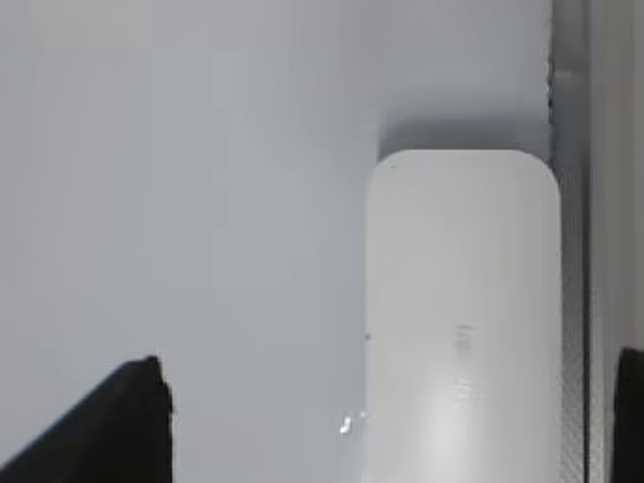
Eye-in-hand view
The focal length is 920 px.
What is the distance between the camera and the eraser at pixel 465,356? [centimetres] 31.5 cm
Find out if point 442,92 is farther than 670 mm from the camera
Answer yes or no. no
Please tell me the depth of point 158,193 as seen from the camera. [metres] 0.329 m
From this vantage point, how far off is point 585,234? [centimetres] 30.8 cm
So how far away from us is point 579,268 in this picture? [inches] 12.1 in
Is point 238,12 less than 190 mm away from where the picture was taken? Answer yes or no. no
